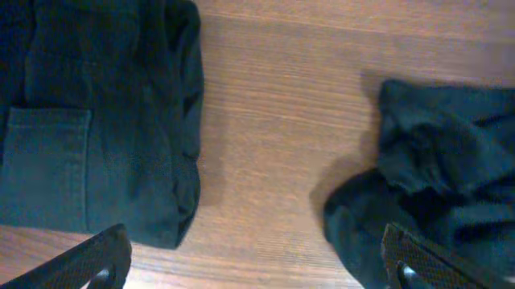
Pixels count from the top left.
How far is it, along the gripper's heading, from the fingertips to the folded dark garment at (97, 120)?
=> That'd be 3.8 inches.
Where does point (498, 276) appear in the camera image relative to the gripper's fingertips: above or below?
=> In the camera image, point (498, 276) is below the gripper's fingertips.
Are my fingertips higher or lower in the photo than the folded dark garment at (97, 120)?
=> In the photo, the fingertips appear lower than the folded dark garment at (97, 120).
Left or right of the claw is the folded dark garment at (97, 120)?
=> I'm going with left.
